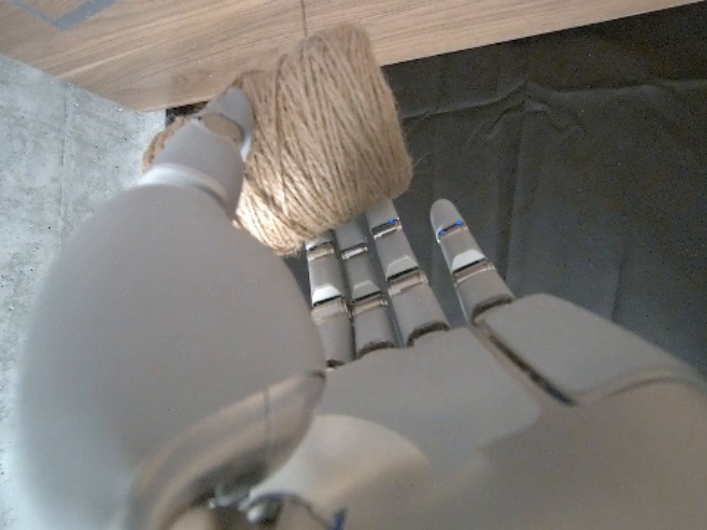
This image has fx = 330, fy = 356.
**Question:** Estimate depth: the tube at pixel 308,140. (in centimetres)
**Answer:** Roughly 11.5 cm.

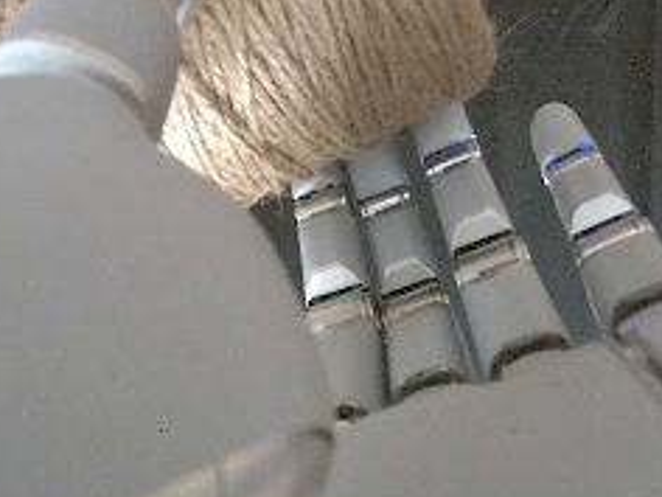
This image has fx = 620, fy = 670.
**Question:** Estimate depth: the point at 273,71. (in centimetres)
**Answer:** Roughly 11.6 cm.

